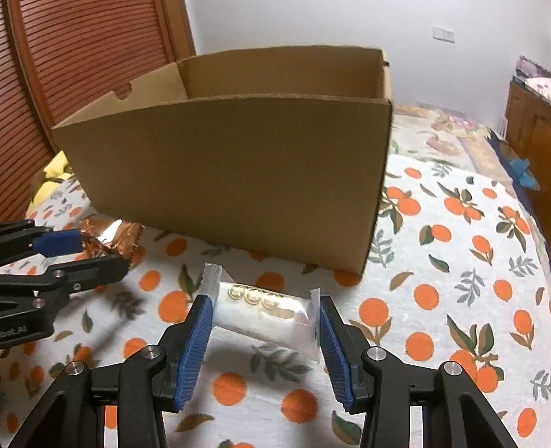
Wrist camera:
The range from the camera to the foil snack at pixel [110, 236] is 15.1 cm.
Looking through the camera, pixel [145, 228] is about 24.2 cm away.
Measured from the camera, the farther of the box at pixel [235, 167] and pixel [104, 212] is pixel [104, 212].
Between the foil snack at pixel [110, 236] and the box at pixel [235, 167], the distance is 9.5 cm.
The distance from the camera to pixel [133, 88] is 28.0 cm.
